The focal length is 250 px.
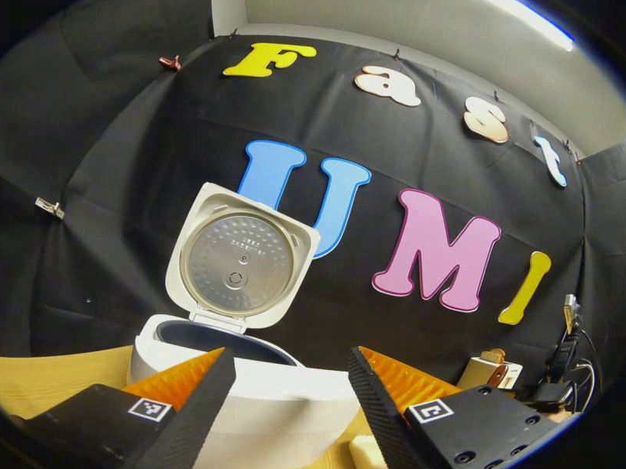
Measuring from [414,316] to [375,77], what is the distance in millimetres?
880

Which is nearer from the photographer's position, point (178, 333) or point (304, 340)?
point (178, 333)

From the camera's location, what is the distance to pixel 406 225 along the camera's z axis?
593mm

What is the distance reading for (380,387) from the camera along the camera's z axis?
0.092 meters

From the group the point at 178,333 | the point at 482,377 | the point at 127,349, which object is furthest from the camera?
the point at 482,377

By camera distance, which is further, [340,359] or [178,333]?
[340,359]

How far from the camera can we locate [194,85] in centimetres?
67.2

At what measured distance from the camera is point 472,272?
58.0cm

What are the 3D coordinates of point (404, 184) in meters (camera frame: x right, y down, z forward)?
(0.241, -0.150, 0.612)

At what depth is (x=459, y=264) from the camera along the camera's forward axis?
1.909 ft

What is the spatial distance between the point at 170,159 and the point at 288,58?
60.8 cm

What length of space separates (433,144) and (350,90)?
1.061ft

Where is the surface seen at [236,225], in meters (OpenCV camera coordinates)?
(-0.127, -0.017, 0.399)

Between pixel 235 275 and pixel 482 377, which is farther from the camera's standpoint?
pixel 482 377

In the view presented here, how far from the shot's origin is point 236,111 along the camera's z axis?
0.646 m

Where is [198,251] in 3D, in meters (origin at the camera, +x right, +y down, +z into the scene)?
(-0.188, 0.031, 0.377)

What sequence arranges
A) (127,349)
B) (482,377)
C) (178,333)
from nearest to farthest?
1. (178,333)
2. (127,349)
3. (482,377)

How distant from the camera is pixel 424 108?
2.183ft

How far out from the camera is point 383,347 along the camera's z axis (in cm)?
58.5

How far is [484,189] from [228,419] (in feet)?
2.712

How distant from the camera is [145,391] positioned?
6.9 centimetres

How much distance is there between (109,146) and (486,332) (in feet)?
4.390

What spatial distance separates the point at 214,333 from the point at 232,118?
2.159ft
